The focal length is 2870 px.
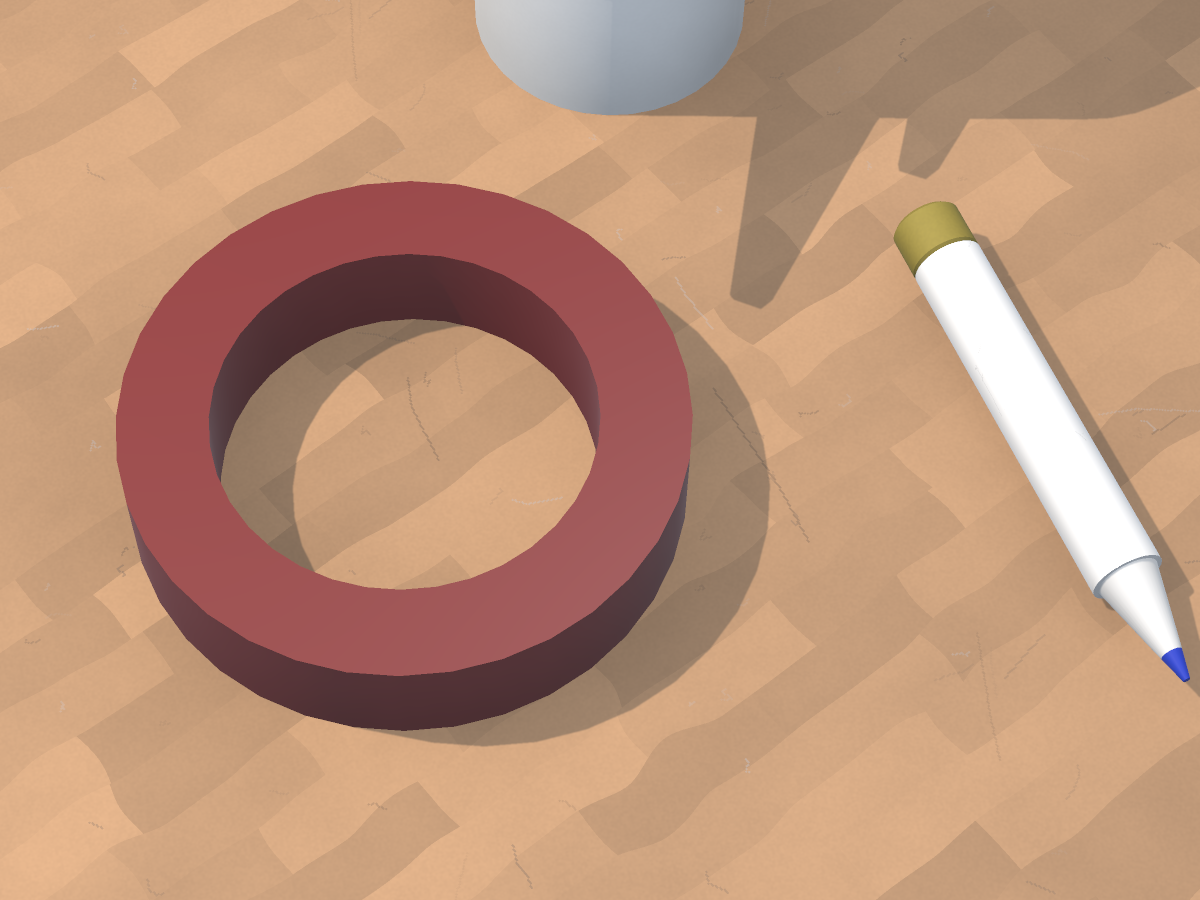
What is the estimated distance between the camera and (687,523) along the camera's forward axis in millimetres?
574

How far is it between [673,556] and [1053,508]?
0.08m

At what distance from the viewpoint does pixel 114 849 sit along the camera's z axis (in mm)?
537

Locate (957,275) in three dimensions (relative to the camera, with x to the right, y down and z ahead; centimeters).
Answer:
(7.3, -3.6, 58.8)

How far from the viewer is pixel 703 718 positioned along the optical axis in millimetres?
553

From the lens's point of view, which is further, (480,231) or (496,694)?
(480,231)

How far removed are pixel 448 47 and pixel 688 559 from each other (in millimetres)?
137

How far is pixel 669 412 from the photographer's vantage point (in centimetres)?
55.9

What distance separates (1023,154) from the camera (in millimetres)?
622

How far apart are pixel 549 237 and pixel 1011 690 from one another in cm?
12.9

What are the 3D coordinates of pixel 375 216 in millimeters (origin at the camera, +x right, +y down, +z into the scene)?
(-45, -47, 581)

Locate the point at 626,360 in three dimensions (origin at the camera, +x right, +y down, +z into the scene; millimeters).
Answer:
(5, -18, 565)

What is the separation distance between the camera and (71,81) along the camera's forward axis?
62.8 centimetres

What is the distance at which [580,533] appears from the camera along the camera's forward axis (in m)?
0.55

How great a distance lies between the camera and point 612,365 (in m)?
0.56

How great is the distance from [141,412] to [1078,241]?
0.20 metres

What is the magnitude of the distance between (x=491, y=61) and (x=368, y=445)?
0.331 ft

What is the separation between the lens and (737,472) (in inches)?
22.85

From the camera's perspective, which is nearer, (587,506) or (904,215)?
(587,506)

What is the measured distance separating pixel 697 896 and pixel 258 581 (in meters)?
0.10

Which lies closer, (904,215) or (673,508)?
(673,508)
